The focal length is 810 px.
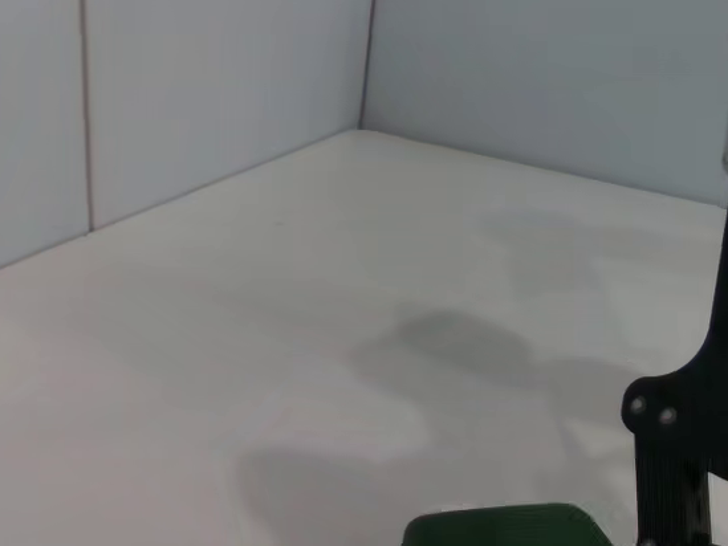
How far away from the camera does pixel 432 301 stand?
0.481m

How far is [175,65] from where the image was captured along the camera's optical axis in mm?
532

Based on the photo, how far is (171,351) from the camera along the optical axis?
39.4 centimetres

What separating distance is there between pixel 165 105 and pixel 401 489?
32.6 cm

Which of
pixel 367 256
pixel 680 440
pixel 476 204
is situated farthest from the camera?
pixel 476 204

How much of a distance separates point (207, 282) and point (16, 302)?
0.330 ft

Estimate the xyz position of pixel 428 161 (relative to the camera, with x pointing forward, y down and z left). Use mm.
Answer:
(762, -106, -61)

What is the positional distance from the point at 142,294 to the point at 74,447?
0.448ft

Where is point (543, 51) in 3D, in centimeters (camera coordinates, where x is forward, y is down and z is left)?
(74.0, -20.3, -16.3)

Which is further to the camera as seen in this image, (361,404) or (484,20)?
(484,20)

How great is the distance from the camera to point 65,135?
1.513 ft

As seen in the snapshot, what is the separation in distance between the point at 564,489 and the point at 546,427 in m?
0.045

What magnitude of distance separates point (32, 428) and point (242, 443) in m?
0.083

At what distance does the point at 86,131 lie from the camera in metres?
0.476

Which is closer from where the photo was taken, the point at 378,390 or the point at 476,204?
the point at 378,390

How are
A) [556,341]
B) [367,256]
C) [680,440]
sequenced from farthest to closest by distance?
[367,256], [556,341], [680,440]

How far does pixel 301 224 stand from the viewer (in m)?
0.570

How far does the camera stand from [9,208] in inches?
17.37

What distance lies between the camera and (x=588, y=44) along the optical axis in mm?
723

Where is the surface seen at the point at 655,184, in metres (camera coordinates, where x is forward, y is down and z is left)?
(0.745, -0.081, -0.268)

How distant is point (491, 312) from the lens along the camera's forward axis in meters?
0.478

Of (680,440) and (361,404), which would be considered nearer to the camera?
(680,440)

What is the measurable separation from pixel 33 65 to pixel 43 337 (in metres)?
0.143
